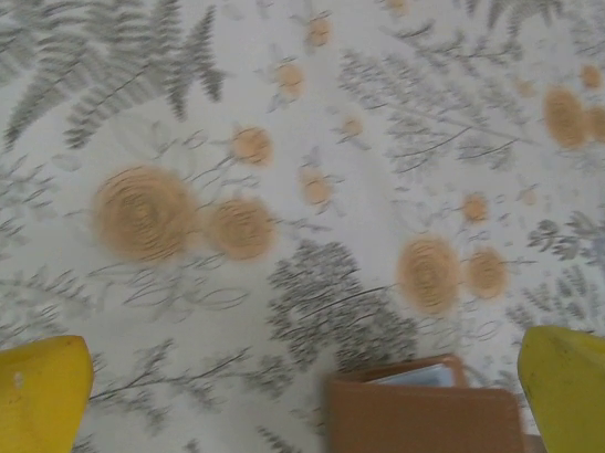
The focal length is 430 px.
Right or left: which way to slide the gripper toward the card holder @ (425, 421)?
Right, that's it.

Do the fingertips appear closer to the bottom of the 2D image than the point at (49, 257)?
Yes.

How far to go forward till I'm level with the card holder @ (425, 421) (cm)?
The card holder @ (425, 421) is 4.0 cm ahead.

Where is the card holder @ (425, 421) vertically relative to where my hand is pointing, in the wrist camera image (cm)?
Nudge it 7.7 cm down.

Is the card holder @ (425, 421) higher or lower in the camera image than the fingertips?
The card holder @ (425, 421) is lower in the camera image.

